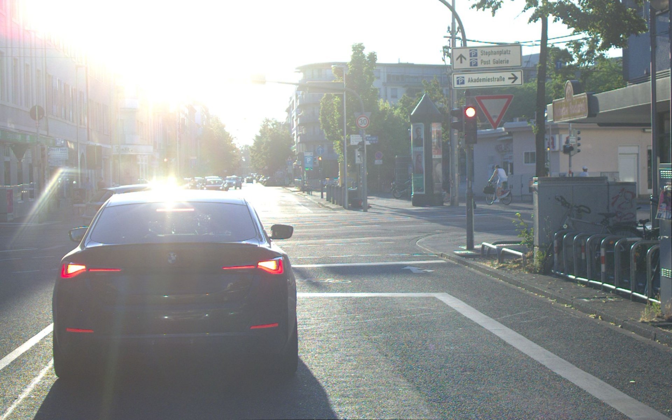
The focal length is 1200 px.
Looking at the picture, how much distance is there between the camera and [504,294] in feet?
53.7

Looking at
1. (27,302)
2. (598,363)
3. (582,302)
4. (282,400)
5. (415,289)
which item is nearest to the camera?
(282,400)

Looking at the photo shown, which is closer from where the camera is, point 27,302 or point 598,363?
point 598,363

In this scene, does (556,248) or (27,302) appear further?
(556,248)

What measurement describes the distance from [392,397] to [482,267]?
13.0m

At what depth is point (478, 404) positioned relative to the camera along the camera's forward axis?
8.28 m

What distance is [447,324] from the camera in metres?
12.8

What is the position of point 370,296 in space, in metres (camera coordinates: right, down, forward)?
(0.49, 1.19, 15.85)

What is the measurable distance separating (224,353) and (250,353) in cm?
18

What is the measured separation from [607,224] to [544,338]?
714 cm

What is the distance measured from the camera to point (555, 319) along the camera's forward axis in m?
13.4

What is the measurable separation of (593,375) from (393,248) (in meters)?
17.2

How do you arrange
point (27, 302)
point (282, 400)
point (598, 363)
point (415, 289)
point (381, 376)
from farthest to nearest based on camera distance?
point (415, 289)
point (27, 302)
point (598, 363)
point (381, 376)
point (282, 400)

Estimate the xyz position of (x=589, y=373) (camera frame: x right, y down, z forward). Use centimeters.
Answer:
(206, 134, 964)

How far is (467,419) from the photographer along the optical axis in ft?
25.4

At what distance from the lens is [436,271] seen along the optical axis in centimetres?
2037

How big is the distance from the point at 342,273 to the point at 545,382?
10.5 metres

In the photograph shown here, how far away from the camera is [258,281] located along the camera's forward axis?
338 inches

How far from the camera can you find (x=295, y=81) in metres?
52.1

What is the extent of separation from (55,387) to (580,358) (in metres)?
4.52

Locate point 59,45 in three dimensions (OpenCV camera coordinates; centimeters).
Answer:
(-1413, -822, 6178)

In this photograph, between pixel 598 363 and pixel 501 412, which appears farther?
pixel 598 363

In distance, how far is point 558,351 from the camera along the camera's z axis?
1093 centimetres
